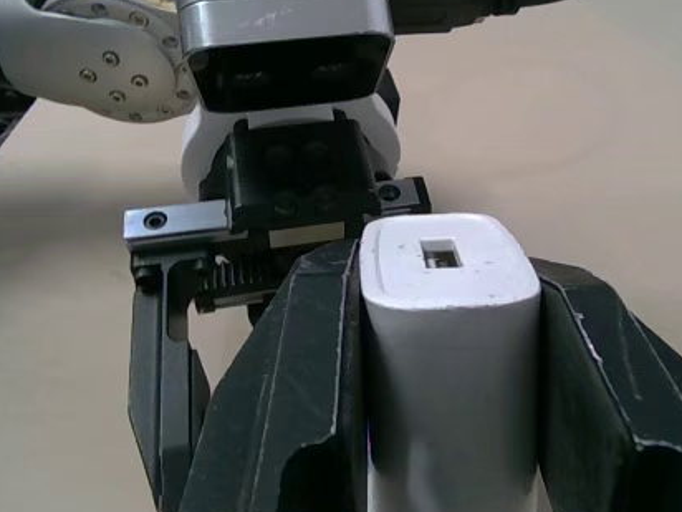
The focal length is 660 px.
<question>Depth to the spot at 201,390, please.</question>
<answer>Around 140 millimetres</answer>
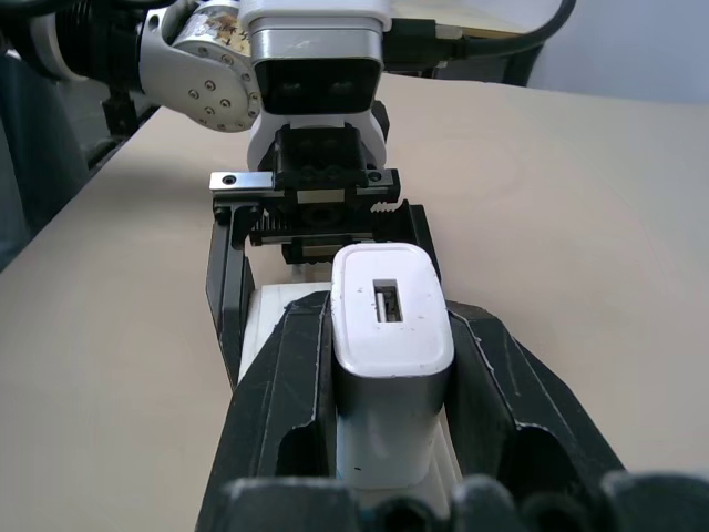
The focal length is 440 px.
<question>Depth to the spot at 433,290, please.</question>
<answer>Around 87 millimetres</answer>
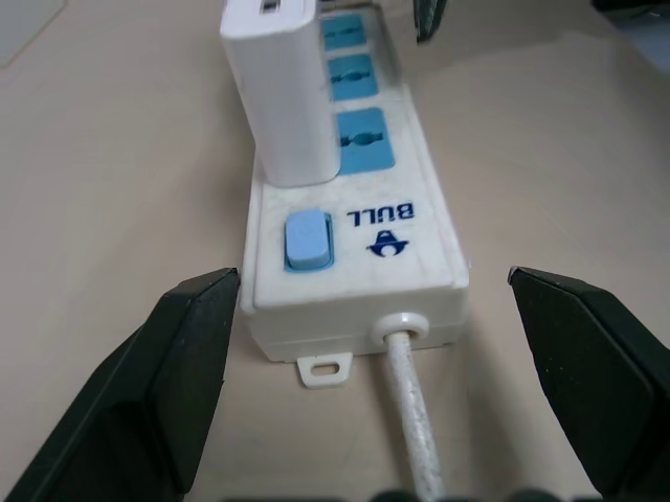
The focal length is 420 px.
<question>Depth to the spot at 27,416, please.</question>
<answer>Around 112 millimetres</answer>
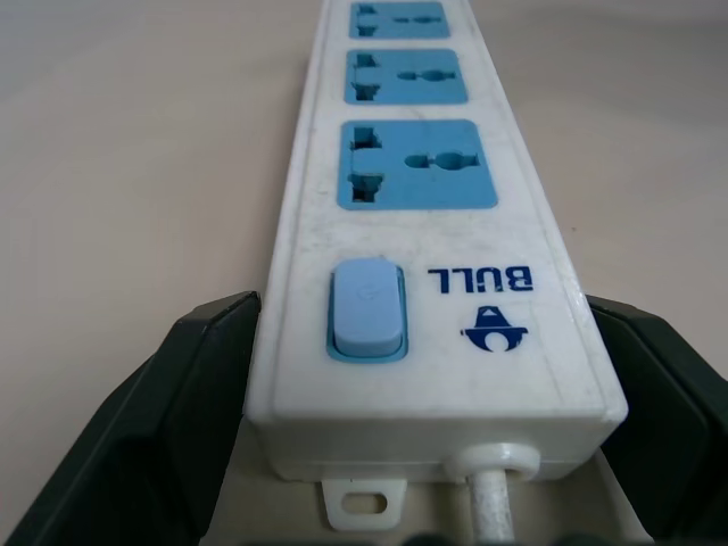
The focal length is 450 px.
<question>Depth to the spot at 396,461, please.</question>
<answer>Around 73 millimetres</answer>
